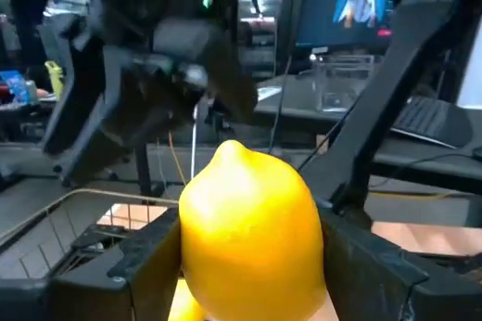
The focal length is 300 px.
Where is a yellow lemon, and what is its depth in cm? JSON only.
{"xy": [252, 240], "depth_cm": 8.3}
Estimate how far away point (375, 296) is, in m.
0.068
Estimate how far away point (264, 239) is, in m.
0.084
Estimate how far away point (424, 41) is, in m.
0.334
